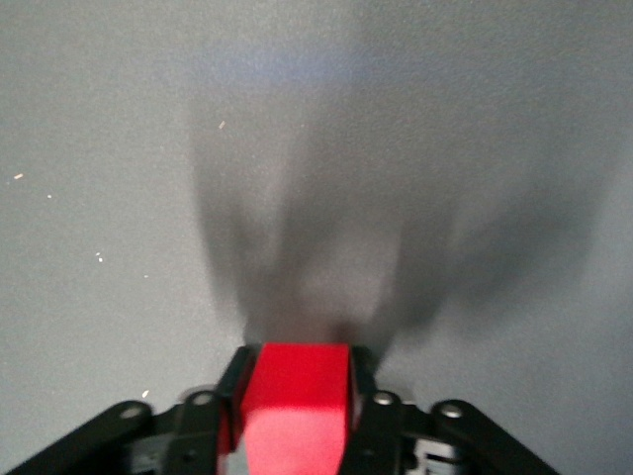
Work out how far the red cube located at <295, 396> is from the camera's viewpoint. Don't use digits. Answer: One hundred twenty-five millimetres
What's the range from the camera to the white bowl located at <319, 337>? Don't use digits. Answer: No white bowl in view
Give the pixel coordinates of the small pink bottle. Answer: Not in the image
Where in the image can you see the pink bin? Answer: Not in frame
